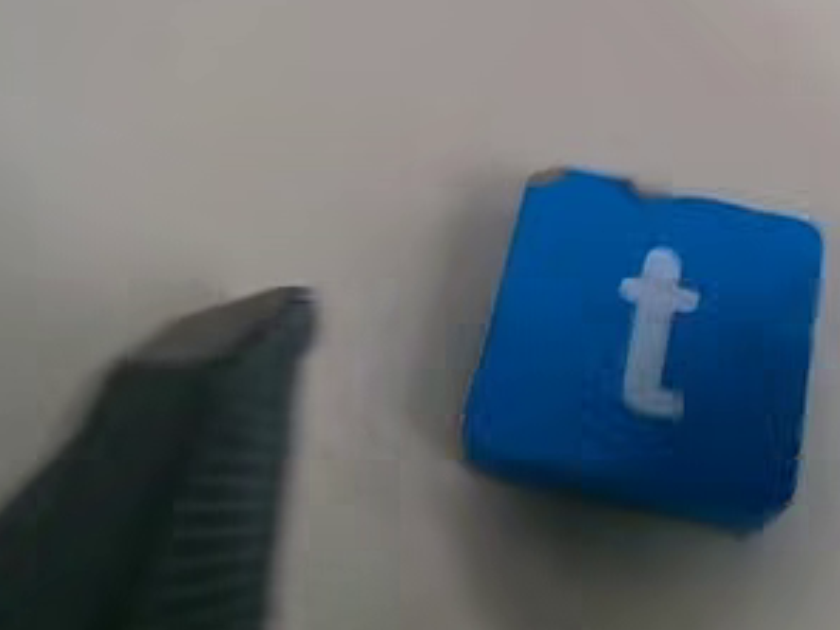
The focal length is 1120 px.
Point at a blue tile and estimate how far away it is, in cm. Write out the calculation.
Pixel: (642, 381)
Opposite edges: (496, 314), (803, 381)
Apparent size = sqrt((803 - 496)**2 + (381 - 314)**2) = 314 px
True size ~ 3.0 cm
Distance = focal length * true size / apparent size = 1120 * 3.0 / 314 = 10.7 cm
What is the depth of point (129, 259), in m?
0.122
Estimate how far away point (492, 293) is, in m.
0.123
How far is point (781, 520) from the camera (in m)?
0.114
